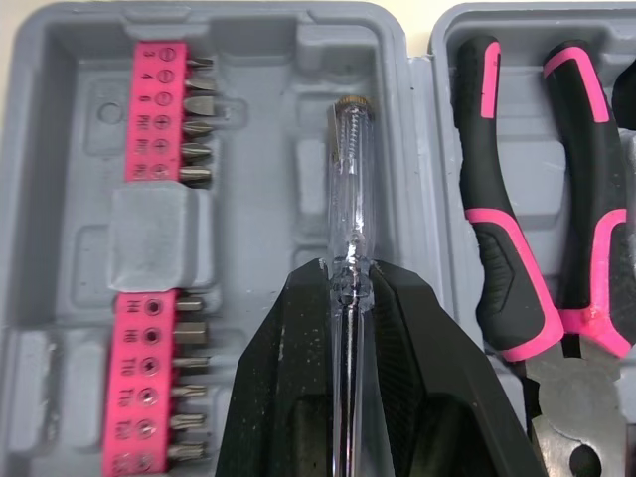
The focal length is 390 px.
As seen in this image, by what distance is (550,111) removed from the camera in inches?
5.06

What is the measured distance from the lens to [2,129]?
0.111 m

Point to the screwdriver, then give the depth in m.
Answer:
[350, 209], 0.110 m

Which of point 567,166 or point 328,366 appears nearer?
point 328,366

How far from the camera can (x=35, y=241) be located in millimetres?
111

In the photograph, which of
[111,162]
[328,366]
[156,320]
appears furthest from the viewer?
[111,162]

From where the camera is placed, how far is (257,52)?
12.8cm

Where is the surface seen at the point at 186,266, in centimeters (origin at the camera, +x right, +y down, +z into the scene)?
(-3.8, 0.7, 10.9)

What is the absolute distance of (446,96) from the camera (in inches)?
4.74

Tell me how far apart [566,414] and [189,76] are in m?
0.150

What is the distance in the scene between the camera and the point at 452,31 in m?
0.127

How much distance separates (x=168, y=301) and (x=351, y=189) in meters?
0.060

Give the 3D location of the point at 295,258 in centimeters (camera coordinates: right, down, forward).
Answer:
(-0.7, 0.5, 11.6)

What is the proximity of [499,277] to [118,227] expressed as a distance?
0.109 metres

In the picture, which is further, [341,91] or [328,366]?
[341,91]

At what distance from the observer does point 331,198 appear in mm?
115

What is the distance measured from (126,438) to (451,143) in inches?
4.87

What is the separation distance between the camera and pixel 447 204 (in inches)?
4.52
